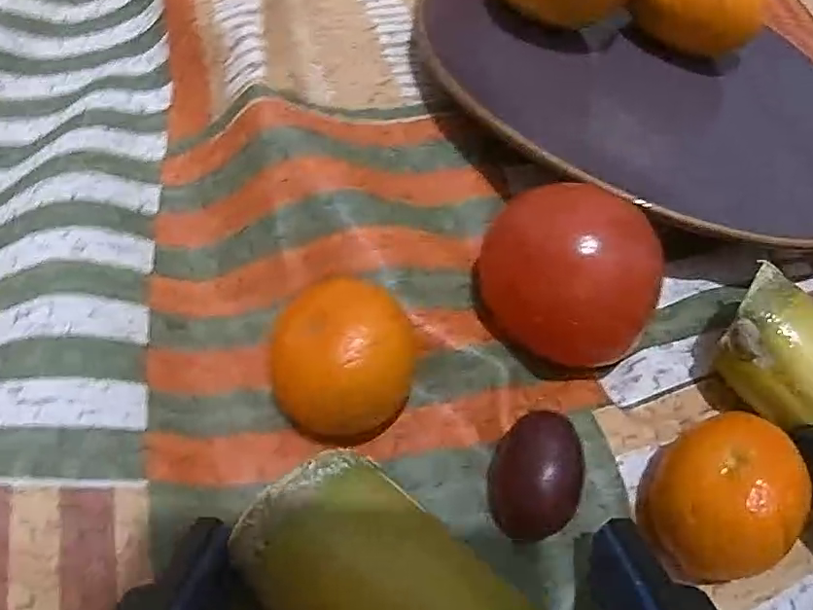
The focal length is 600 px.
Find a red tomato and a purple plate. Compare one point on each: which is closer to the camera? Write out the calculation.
Red tomato: at (572, 257), depth ≈ 12.8 cm
Purple plate: at (750, 148), depth ≈ 18.8 cm
Comparison: 12.8 < 18.8
Closer: red tomato
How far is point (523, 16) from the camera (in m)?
0.21
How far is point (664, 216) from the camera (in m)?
0.14
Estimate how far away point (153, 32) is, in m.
0.19
